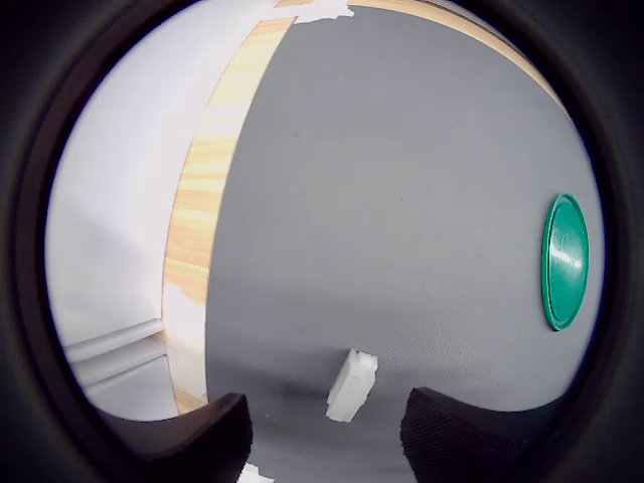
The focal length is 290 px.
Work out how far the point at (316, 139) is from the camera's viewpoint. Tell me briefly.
Its depth is about 11.9cm.
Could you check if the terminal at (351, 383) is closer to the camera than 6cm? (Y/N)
N.
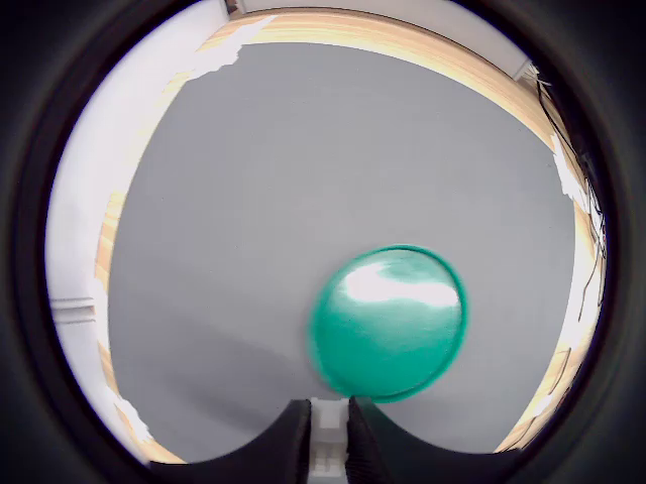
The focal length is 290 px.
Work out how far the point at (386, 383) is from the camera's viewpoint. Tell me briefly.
Its depth is about 13.8cm.
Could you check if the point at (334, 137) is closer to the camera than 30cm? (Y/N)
Y.
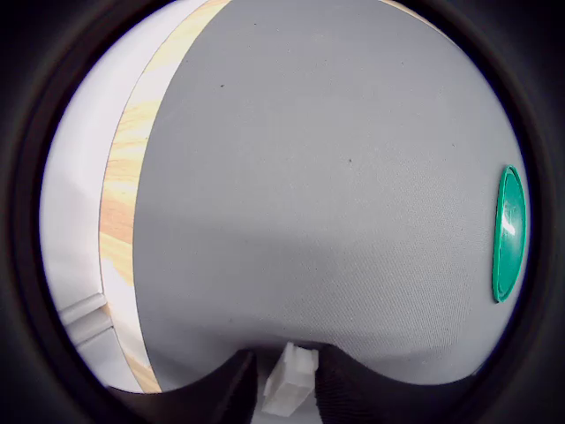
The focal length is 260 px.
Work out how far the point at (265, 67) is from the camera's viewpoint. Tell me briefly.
Its depth is about 7.9cm.
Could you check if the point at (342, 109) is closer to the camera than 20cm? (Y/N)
Y.
